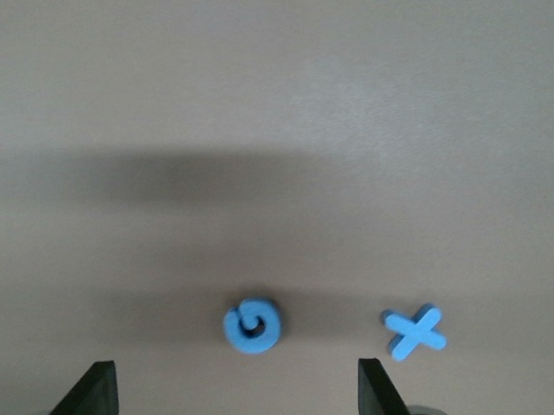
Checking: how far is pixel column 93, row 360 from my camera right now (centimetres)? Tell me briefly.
Pixel column 93, row 360 has a depth from the camera of 24.3 cm.
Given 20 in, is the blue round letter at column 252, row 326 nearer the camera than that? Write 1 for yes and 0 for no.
1
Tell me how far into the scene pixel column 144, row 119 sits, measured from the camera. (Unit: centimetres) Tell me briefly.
Pixel column 144, row 119 lies at roughly 22.3 cm from the camera.
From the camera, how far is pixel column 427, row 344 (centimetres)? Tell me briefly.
Pixel column 427, row 344 has a depth from the camera of 23.4 cm.
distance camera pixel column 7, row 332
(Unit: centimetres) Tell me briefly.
Pixel column 7, row 332 lies at roughly 24.0 cm from the camera.
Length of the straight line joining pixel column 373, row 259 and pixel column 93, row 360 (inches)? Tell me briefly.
Measured in 3D, the distance from pixel column 373, row 259 to pixel column 93, row 360 is 7.0 in.
